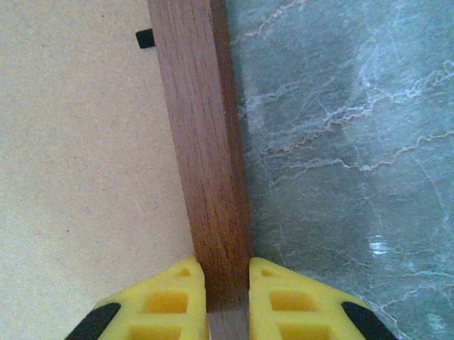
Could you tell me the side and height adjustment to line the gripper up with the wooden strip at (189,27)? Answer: 1.0 cm to the left, 7.4 cm up.
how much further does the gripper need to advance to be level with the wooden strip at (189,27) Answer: 0.6 cm.
